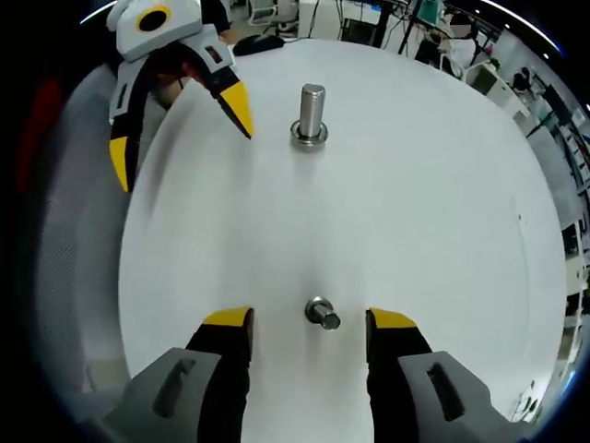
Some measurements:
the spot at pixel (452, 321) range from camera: 0.133 meters
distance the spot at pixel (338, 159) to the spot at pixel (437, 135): 0.176 meters
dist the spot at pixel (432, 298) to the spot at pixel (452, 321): 0.041 meters
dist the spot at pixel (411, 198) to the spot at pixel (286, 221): 0.125 meters
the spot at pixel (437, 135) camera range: 0.212 meters
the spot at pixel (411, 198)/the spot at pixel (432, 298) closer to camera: the spot at pixel (432, 298)
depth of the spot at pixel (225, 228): 0.156 meters
